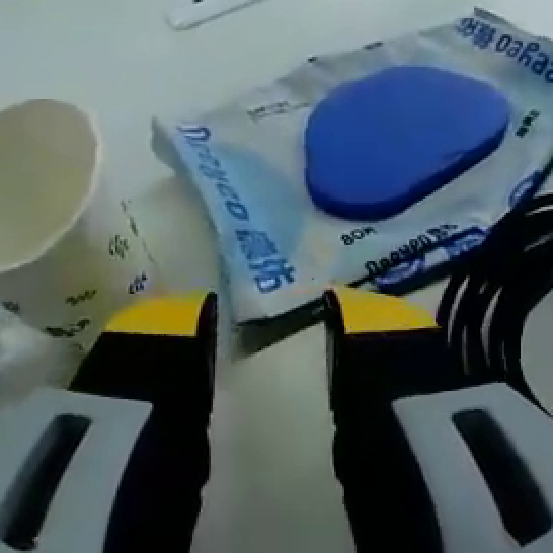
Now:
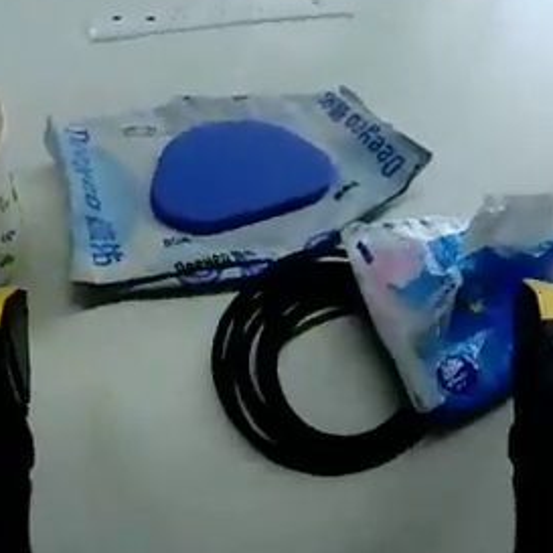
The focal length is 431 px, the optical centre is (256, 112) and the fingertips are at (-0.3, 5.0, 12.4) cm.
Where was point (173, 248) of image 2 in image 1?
[356, 244]
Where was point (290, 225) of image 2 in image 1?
[482, 181]
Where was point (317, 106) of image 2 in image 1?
[457, 36]
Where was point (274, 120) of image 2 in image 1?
[418, 62]
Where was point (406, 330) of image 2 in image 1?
out of view
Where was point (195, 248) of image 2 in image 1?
[384, 237]
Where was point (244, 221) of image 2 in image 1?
[429, 189]
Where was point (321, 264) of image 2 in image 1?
[537, 217]
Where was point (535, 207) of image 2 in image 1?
out of view
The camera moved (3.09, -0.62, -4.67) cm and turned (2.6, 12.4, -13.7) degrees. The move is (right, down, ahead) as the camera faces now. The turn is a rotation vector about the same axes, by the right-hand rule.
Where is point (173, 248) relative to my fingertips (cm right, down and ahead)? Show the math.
Match in image 1: (356, 244)
Lens distortion: too large to triangulate
Estimated depth ~ 19.8 cm
Right of the camera ~ -4.0 cm
Down from the camera ~ 6.5 cm
From the fingertips = (right, down, depth) - fingertips = (-4.0, 6.5, 19.8) - (-0.3, 5.0, 12.4) = (-3.7, 1.5, 7.4) cm
Is that point where the fingertips would close? no
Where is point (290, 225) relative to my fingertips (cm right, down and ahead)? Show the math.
Match in image 1: (482, 181)
Lens distortion: too large to triangulate
Estimated depth ~ 22.7 cm
Right of the camera ~ 1.9 cm
Down from the camera ~ 6.1 cm
From the fingertips = (right, down, depth) - fingertips = (1.9, 6.1, 22.7) - (-0.3, 5.0, 12.4) = (2.2, 1.1, 10.3) cm
Is that point where the fingertips would close? no
